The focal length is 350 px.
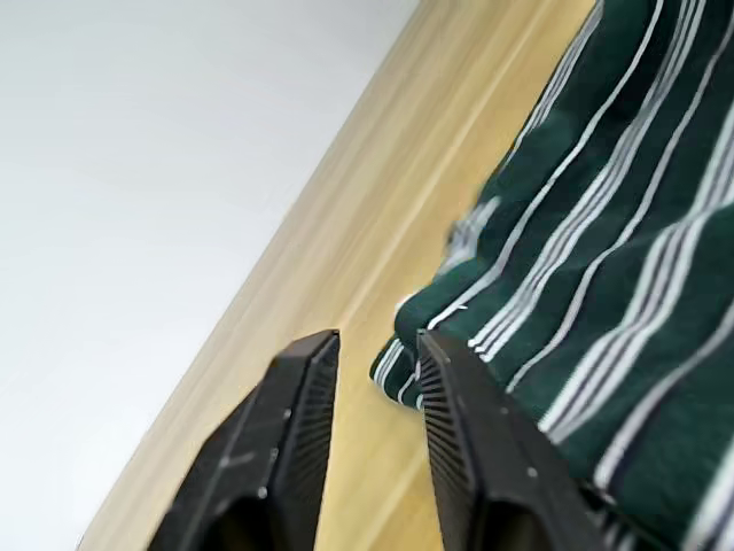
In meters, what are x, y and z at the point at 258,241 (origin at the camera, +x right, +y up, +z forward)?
(-0.178, 0.084, 0.545)

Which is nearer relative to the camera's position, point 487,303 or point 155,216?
point 487,303

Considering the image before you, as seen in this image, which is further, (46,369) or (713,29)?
(46,369)

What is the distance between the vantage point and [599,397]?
0.302ft

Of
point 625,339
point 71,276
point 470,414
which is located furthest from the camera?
point 71,276

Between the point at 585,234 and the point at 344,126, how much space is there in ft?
1.681

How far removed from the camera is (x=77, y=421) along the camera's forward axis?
0.477 metres

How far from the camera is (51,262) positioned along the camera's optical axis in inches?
17.02

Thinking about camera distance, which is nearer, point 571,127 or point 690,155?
point 690,155

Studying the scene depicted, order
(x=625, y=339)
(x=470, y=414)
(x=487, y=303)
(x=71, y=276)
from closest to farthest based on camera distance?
(x=470, y=414)
(x=625, y=339)
(x=487, y=303)
(x=71, y=276)

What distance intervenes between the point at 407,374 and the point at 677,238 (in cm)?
10.4

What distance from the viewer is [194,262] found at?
1.671ft

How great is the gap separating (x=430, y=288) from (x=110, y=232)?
1.550 ft

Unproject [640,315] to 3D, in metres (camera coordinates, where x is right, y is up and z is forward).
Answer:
(0.075, -0.006, 0.097)

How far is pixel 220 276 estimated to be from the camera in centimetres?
53.1

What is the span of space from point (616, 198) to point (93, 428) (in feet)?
2.106

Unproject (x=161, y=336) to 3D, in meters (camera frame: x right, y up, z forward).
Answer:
(-0.309, -0.061, 0.509)

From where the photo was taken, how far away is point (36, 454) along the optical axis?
0.458 m

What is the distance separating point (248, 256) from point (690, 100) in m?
0.525

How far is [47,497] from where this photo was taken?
47.1cm

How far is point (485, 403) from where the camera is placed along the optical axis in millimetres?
63

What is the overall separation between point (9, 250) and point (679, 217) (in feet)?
2.006

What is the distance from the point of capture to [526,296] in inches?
5.11
